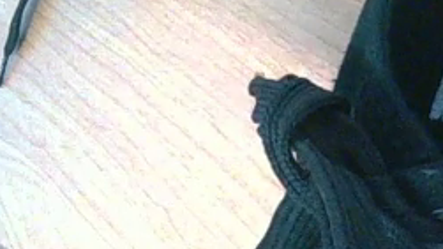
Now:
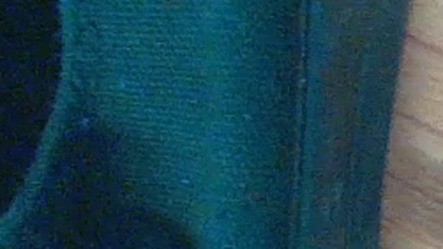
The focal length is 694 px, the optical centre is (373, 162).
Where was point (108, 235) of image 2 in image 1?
out of view
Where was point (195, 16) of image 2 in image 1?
out of view
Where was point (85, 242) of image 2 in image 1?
out of view
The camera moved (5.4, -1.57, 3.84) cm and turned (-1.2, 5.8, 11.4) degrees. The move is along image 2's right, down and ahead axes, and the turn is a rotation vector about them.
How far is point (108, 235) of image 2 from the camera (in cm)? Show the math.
In image 1: out of view, so can't triangulate
Depth by eye ≈ 9.9 cm
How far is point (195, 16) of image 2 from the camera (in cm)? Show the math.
In image 1: out of view, so can't triangulate
Depth by eye ≈ 8.9 cm
